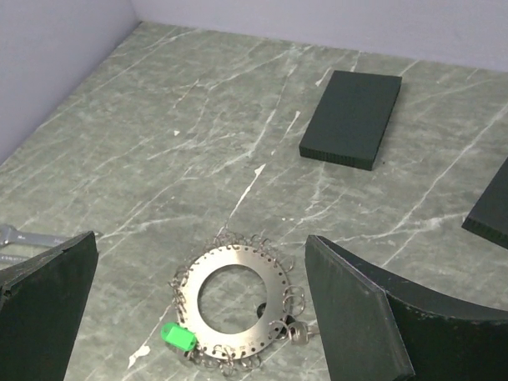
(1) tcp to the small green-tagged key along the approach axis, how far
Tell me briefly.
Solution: About 6.8 cm along the axis.
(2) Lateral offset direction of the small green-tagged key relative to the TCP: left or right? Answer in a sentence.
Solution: The answer is left.
